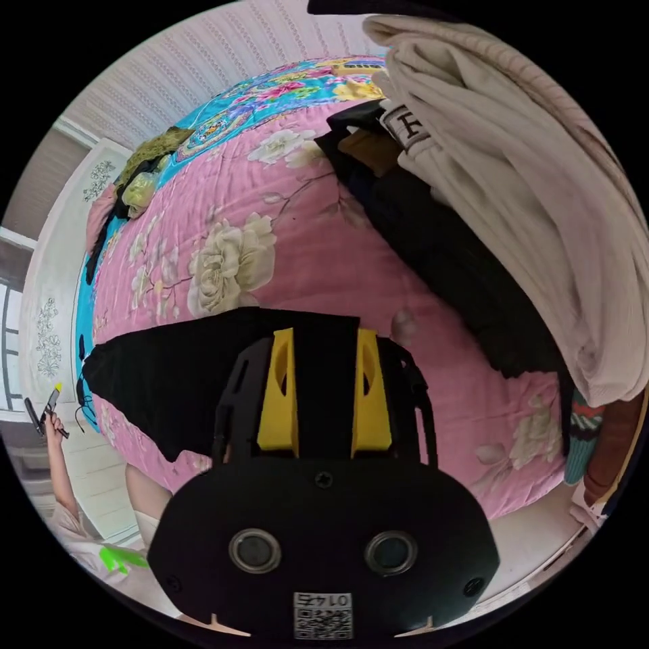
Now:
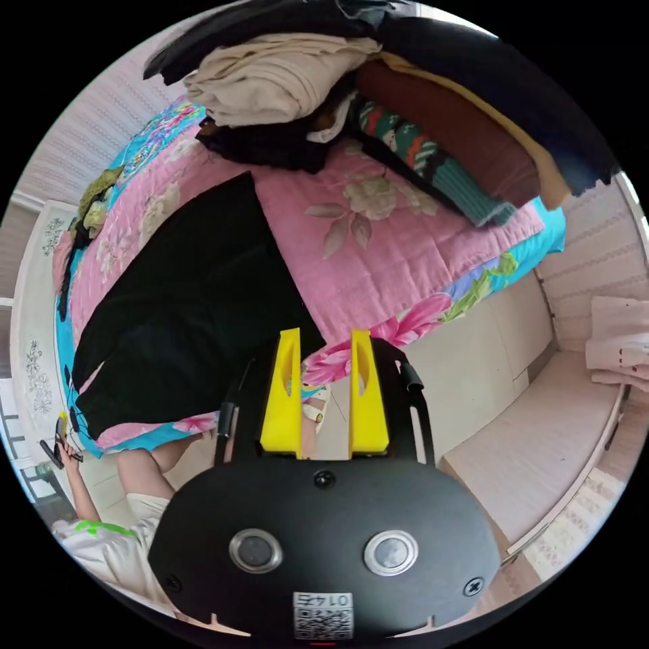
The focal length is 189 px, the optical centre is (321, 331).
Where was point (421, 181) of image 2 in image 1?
[567, 425]
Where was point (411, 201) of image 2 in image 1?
[548, 446]
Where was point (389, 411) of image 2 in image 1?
on the gripper
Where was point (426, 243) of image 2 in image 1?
[528, 489]
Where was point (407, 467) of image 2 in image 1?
on the gripper
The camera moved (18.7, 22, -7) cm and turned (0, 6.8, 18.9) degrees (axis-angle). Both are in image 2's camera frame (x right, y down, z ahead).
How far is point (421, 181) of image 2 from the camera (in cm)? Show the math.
Match in image 1: (567, 425)
Lens distortion: too large to triangulate
Depth ~ 19.2 cm
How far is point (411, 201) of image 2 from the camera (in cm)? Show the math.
Match in image 1: (548, 446)
Lens distortion: too large to triangulate
Depth ~ 20.2 cm
